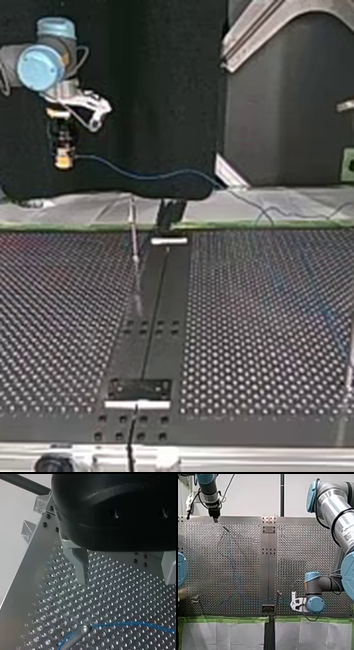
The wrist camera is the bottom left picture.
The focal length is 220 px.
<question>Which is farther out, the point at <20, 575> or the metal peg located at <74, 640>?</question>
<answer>point at <20, 575></answer>
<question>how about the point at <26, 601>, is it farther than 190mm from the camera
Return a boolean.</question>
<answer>true</answer>
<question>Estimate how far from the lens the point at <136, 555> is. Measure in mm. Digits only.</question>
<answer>590</answer>
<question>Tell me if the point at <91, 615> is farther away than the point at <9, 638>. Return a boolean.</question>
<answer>true</answer>
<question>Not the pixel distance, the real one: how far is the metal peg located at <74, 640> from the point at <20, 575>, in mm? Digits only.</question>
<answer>202</answer>
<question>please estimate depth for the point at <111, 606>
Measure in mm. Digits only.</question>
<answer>476</answer>
